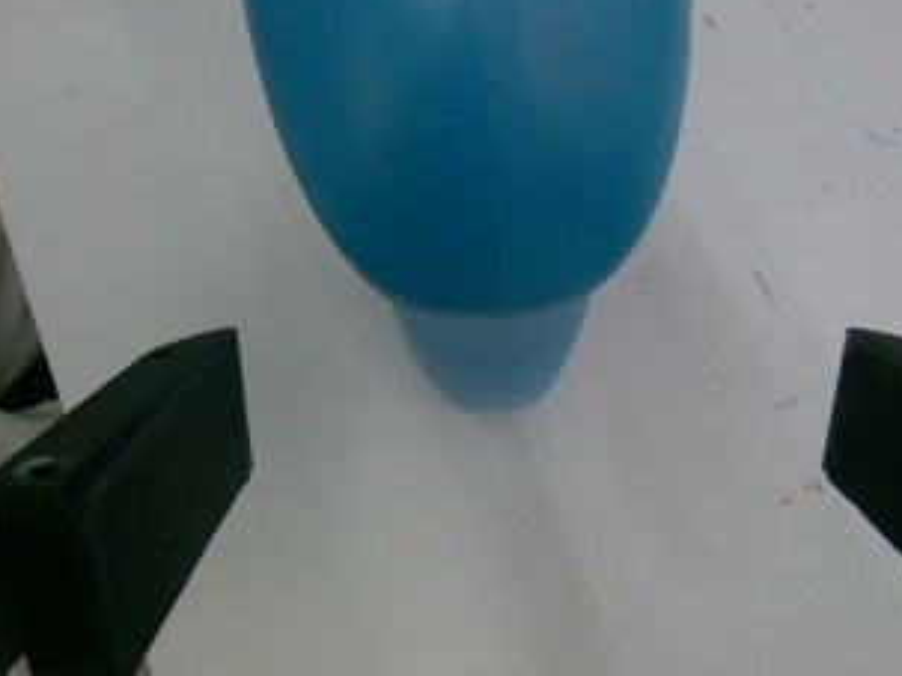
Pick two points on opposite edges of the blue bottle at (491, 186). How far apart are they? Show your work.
Real size ≈ 4.3 cm
Edges: (302, 186), (662, 186)
Size in pixels = 662 - 302 = 360 px
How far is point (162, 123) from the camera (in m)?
0.248
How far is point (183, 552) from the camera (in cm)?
7.7
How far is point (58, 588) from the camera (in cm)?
6.0
